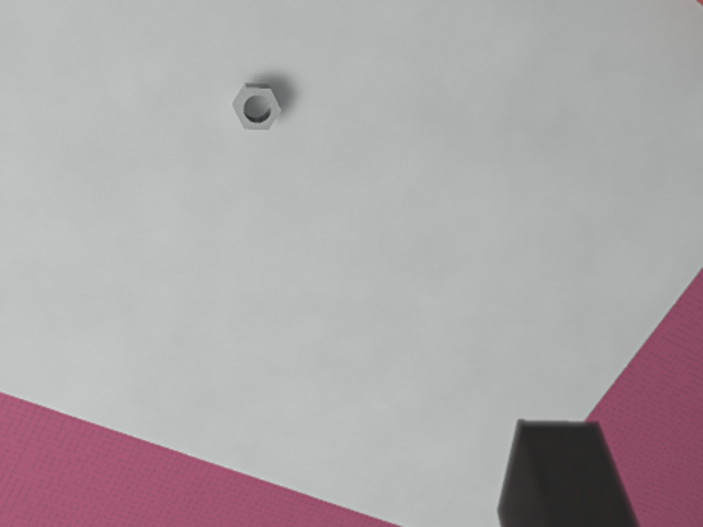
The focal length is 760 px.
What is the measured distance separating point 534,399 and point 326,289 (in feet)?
0.50

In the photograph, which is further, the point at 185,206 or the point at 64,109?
the point at 185,206

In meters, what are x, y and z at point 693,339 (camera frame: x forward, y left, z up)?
(1.364, -0.599, -0.134)

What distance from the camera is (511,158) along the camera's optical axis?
395 mm

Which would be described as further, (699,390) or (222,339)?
(699,390)

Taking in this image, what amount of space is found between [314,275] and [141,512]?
103.7 centimetres

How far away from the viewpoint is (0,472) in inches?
47.27

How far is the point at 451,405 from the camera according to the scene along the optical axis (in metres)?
0.45

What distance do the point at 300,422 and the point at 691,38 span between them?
289 millimetres

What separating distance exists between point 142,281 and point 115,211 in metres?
0.04

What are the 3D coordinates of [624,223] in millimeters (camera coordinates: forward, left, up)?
(425, -150, 22)

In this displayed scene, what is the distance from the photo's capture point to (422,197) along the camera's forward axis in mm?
394

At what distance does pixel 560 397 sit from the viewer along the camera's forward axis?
0.47 metres

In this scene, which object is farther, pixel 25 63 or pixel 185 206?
pixel 185 206

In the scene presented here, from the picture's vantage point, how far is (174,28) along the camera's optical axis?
336 mm

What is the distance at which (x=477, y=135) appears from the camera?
386 mm

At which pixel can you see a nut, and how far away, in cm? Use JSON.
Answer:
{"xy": [263, 119], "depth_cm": 35.4}

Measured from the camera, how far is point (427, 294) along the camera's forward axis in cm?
41.9
